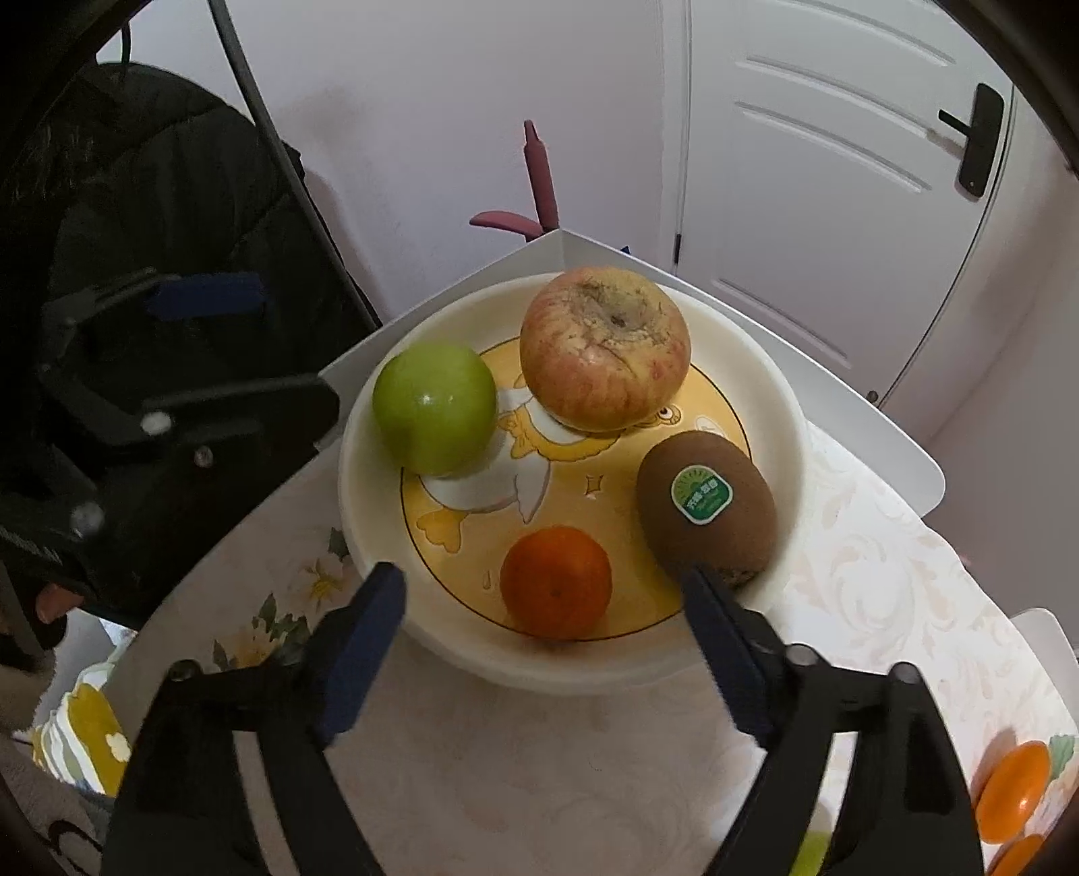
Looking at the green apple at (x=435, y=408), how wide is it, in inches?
2.1

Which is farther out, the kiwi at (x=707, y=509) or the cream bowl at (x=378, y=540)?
cream bowl

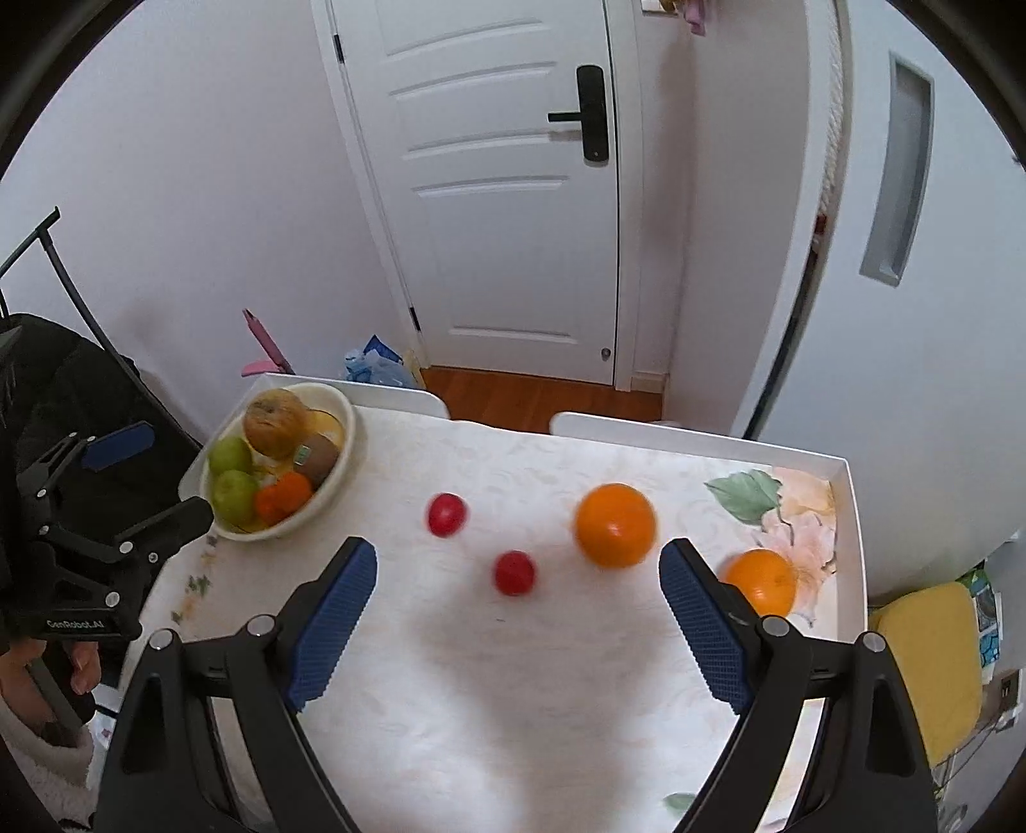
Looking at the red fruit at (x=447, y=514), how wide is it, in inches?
1.2

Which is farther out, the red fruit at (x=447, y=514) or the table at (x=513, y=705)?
red fruit

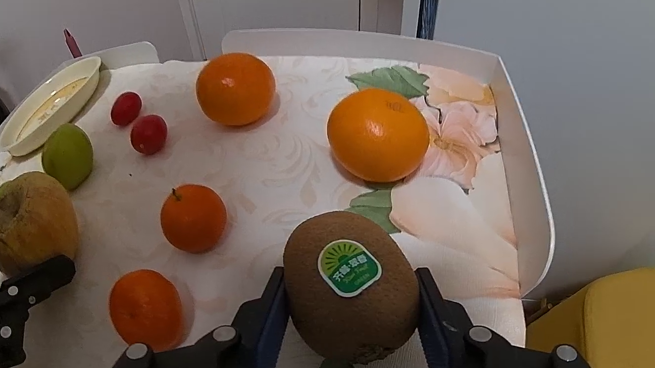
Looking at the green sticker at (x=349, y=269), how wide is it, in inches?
0.7

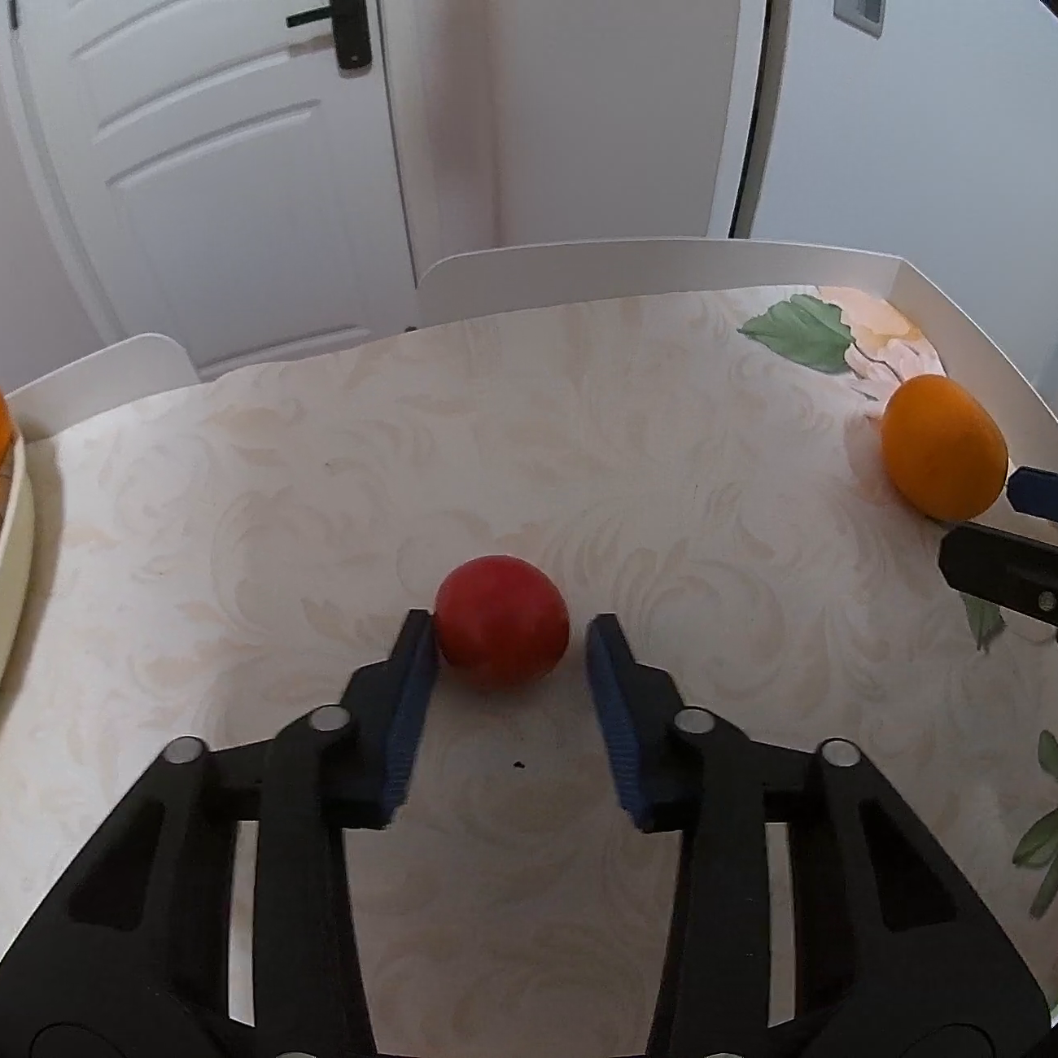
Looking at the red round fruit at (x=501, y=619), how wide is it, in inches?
1.2

